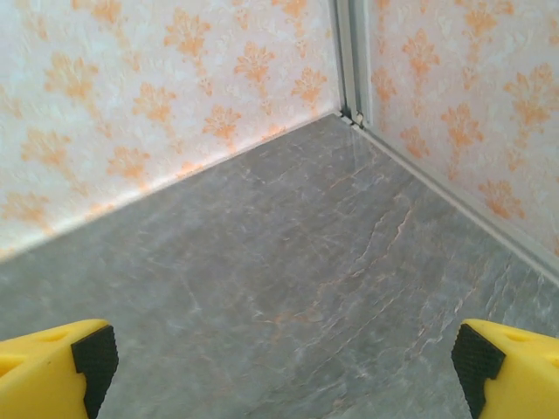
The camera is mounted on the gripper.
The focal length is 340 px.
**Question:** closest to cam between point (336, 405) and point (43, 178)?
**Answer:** Point (336, 405).

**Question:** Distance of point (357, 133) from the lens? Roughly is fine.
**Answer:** 18 inches.

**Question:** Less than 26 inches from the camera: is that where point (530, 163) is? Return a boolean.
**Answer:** True

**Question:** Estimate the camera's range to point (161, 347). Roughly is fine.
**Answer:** 12 inches.

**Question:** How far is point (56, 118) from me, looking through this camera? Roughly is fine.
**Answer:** 16 inches.

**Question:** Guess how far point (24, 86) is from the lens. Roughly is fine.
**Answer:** 15 inches.

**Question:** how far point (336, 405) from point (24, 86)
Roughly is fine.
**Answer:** 17 inches.

